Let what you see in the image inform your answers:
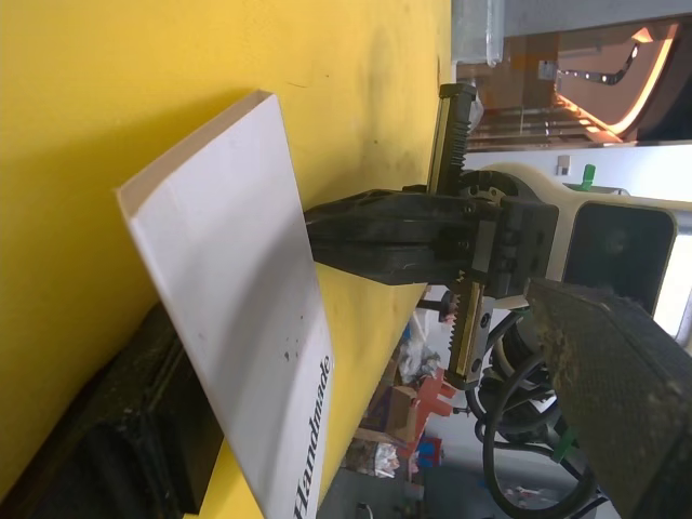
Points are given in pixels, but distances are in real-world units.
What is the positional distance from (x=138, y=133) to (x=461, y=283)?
4.88 inches

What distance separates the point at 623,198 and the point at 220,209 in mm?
127

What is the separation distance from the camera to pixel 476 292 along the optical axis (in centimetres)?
15.9

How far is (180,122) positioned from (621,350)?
8.2 centimetres

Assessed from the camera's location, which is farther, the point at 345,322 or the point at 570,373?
the point at 345,322

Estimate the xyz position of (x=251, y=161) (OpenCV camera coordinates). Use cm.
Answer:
(-1.7, -1.8, 7.6)

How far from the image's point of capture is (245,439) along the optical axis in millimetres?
68

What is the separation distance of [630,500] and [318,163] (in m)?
0.107

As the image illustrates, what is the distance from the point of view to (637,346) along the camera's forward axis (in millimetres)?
66

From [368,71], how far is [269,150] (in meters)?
0.105

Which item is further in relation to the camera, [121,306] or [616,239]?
[616,239]

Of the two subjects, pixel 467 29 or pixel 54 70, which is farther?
pixel 467 29

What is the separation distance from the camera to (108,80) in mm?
61

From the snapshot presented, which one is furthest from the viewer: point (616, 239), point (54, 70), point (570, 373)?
point (616, 239)

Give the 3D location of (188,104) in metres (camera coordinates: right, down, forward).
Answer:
(-0.028, -0.028, 0.075)

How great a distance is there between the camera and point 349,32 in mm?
151

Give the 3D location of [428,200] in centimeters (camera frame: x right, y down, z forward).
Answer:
(2.6, -1.9, 13.9)

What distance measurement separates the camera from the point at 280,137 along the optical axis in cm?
9.2

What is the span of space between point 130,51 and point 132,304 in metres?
0.039

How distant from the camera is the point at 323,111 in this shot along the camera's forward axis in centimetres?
13.3

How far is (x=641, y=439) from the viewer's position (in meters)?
0.062

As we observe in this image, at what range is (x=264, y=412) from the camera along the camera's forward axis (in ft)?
0.243

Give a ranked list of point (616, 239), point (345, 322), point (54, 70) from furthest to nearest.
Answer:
1. point (345, 322)
2. point (616, 239)
3. point (54, 70)
